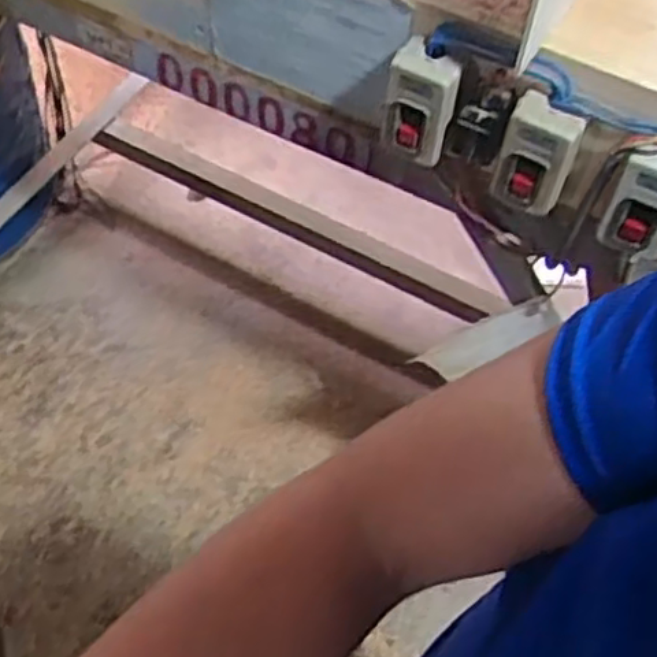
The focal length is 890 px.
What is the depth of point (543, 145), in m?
0.748
